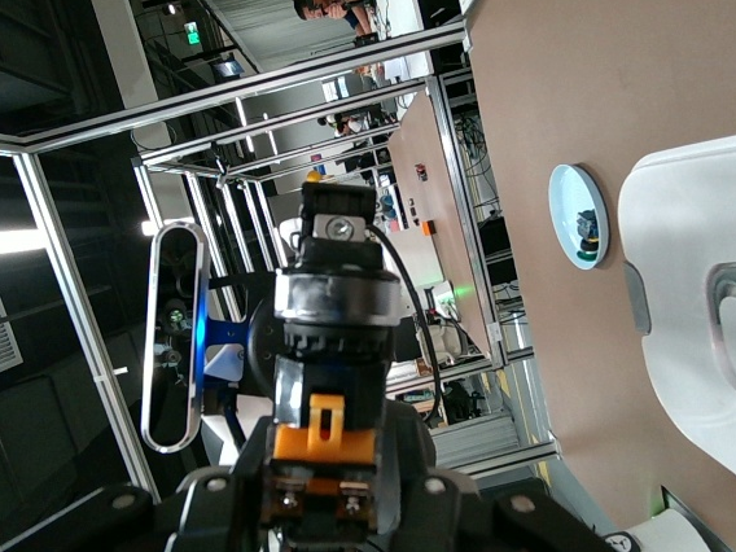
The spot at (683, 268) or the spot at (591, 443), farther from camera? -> the spot at (591, 443)
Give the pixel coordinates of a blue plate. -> (564, 231)
